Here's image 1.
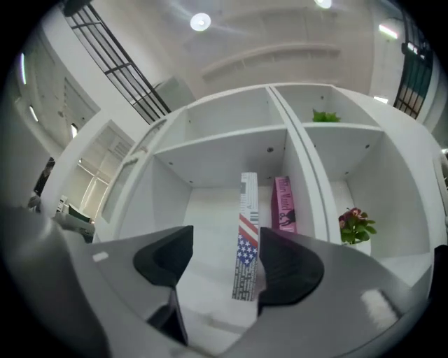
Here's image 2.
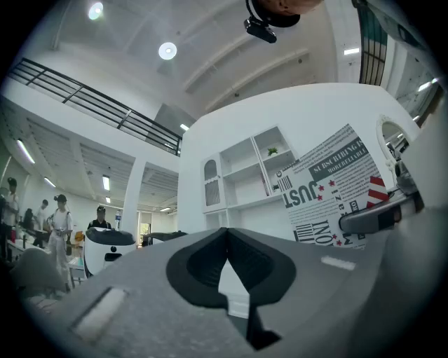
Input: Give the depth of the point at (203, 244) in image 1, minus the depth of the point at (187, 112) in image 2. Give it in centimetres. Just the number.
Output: -308.5
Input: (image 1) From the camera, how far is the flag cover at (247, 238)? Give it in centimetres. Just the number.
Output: 16.9
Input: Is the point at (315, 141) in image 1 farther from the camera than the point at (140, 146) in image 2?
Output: no
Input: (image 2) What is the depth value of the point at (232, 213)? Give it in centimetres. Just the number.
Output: 98.7
